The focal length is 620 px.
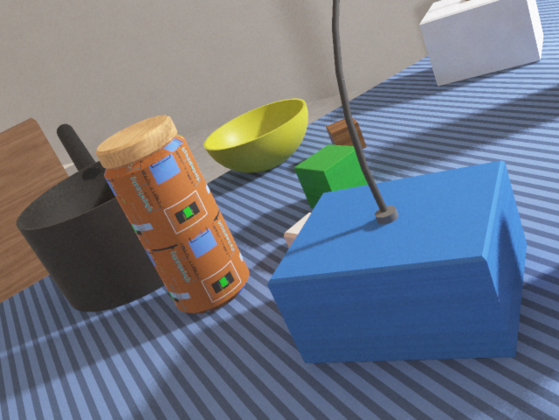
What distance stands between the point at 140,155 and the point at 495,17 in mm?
457

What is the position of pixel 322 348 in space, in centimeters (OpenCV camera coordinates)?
(2.6, 8.4, 37.9)

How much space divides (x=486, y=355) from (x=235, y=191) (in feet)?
1.403

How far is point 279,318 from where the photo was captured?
0.451 meters

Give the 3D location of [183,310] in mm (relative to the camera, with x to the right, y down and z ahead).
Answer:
(-77, 80, 499)

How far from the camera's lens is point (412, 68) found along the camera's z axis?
870 millimetres

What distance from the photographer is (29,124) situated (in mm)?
1692

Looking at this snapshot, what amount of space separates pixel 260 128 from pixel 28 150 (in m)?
1.120

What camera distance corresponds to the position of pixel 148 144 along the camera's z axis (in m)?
0.441

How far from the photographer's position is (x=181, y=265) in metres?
0.474

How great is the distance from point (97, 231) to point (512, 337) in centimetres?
35.3

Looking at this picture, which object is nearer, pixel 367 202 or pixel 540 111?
pixel 367 202

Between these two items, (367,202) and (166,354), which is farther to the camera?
(166,354)

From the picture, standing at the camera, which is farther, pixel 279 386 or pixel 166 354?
pixel 166 354

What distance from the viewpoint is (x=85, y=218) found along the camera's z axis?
1.744 feet

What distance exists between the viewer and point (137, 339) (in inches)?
19.89

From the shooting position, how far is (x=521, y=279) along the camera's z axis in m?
0.376

